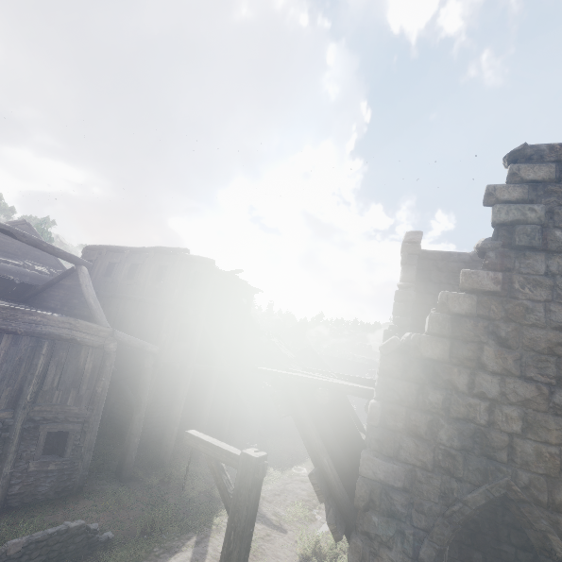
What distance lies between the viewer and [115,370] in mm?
15564

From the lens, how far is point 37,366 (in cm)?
985

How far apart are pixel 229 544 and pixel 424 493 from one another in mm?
2952

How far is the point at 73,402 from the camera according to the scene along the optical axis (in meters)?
10.9

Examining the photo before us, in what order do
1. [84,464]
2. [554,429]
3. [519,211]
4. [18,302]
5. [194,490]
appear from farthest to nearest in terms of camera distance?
[18,302]
[194,490]
[84,464]
[519,211]
[554,429]

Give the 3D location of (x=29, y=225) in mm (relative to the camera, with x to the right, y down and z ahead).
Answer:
(-20535, -4513, 24956)

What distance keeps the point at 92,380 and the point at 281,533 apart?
9.29m

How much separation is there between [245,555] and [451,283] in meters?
9.59

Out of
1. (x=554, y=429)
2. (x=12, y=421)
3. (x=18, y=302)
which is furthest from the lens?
(x=18, y=302)

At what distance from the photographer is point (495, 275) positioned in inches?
197

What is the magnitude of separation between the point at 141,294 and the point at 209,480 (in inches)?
395

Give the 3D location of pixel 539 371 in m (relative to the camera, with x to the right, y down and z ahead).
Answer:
(3.88, 1.37, 4.48)

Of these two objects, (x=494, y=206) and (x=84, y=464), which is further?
(x=84, y=464)

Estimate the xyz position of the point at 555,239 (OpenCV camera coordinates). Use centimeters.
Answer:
(446, -67, 486)

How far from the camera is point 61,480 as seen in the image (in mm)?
10665

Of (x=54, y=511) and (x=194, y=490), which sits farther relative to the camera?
(x=194, y=490)

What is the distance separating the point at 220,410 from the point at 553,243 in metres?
22.0

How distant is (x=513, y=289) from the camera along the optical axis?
16.0 ft

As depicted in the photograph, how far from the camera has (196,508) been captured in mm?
12073

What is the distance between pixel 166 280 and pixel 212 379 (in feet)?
21.6

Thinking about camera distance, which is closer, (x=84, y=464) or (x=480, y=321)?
(x=480, y=321)

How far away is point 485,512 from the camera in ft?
27.5

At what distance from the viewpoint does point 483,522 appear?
8357 millimetres
